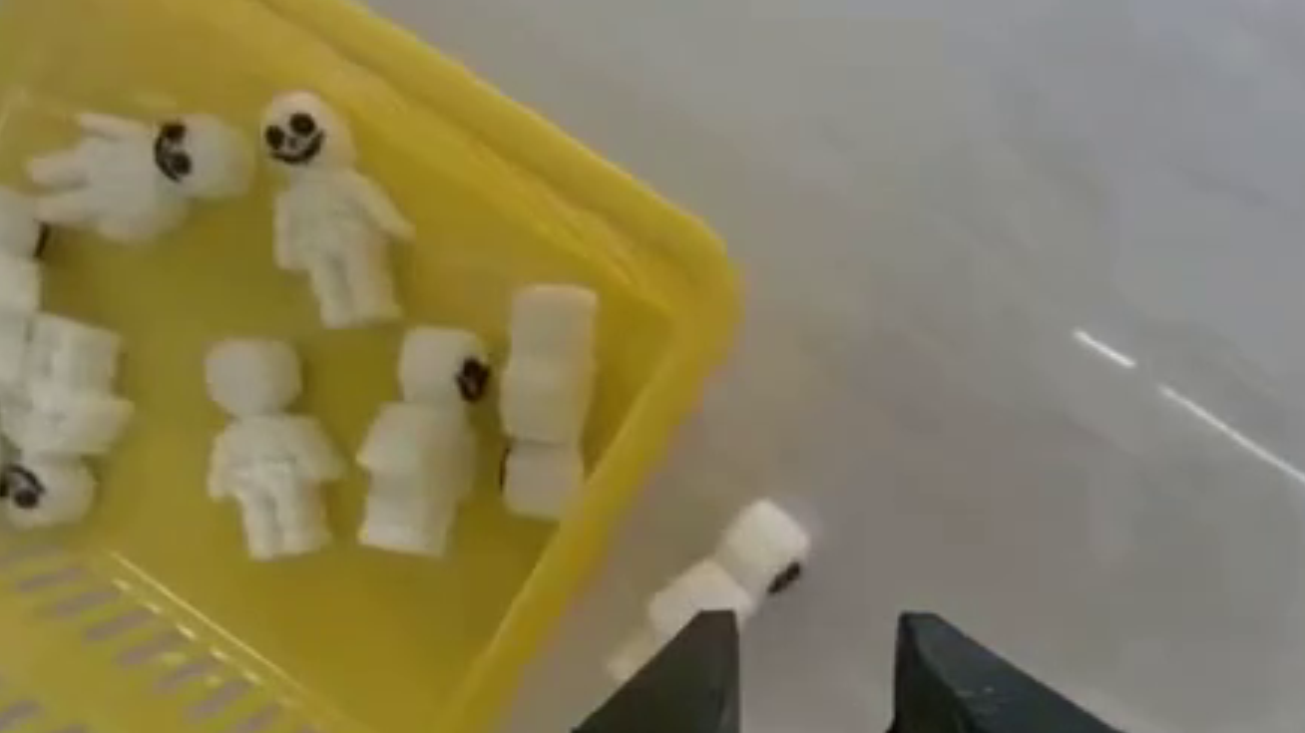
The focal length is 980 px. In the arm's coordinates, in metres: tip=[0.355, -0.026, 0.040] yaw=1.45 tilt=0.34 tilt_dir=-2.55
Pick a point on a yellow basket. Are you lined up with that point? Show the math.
Yellow basket: at (97, 692)
Spot straight below the gripper: (875, 604)
Offset right in the picture ≈ -0.110 m
Offset up in the picture ≈ -0.013 m
Picture right, in the arm's axes = (cos(yaw), sin(yaw)) = (cos(1.45), sin(1.45)) = (0.121, 0.993)
Picture up, in the arm's axes = (-sin(yaw), cos(yaw)) = (-0.993, 0.121)
Move = offset right × picture right + offset up × picture up = -0.110 × (0.121, 0.993) + (-0.013) × (-0.993, 0.121) = (0.000, -0.111) m
Target = tip + move = (0.355, -0.026) + (0.000, -0.111) = (0.355, -0.137) m
Distance to move = √(0.000² + (-0.111)²) = 0.111 m
Lined up (within 0.02 m)? 0.111 ≥ 0.02, so no
